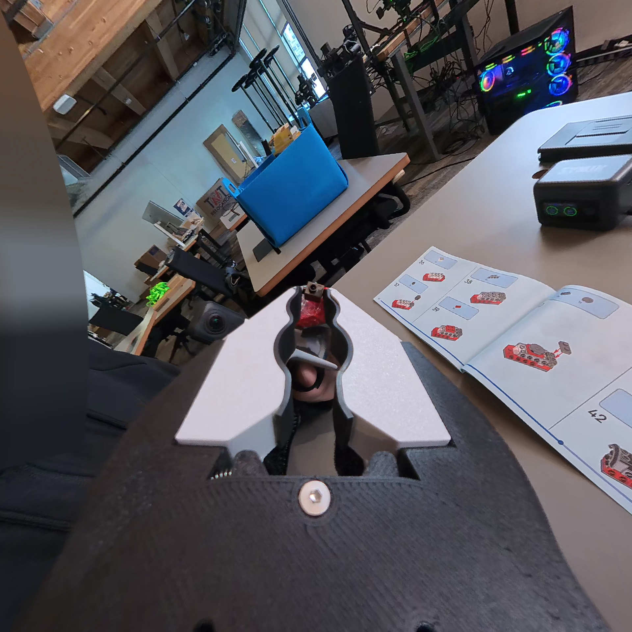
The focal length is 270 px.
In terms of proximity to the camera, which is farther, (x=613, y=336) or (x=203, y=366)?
(x=613, y=336)

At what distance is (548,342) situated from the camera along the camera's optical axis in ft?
0.766

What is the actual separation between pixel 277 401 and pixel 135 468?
0.034 meters

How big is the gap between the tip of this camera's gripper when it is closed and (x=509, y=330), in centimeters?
22.6

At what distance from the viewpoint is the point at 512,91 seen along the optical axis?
6.065 feet

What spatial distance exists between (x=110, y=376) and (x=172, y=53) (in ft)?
23.811

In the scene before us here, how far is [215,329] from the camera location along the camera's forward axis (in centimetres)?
28.7

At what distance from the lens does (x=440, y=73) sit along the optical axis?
2.427 metres

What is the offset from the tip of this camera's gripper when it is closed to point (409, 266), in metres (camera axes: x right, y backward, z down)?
(0.160, -0.294, -0.069)

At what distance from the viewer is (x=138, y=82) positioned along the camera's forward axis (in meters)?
4.895

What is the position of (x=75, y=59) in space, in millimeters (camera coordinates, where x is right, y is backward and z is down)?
(-2751, -3038, -2936)

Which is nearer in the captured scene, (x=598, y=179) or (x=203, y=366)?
(x=203, y=366)

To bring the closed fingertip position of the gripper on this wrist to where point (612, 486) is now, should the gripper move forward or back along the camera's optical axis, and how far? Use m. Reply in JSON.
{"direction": "forward", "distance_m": 0.027}

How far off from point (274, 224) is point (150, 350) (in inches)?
54.67

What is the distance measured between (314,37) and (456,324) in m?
5.447

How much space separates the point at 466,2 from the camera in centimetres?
182.2

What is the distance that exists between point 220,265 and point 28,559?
13.716ft

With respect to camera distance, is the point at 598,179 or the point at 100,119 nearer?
the point at 598,179

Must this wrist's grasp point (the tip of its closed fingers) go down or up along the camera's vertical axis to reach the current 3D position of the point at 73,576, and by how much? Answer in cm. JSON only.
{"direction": "down", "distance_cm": 5.7}

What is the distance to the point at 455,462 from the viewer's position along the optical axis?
0.061 metres

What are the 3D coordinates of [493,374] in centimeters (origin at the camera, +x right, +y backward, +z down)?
(16.4, -24.4, 5.4)

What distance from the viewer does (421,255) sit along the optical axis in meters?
0.442

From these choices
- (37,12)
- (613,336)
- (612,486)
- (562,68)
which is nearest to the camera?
(612,486)

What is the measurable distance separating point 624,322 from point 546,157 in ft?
1.048

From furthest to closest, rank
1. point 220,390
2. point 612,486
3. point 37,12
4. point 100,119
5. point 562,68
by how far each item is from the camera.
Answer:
point 100,119, point 37,12, point 562,68, point 612,486, point 220,390

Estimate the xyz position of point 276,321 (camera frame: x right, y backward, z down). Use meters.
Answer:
(-0.016, -0.105, 0.002)

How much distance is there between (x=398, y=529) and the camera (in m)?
0.047
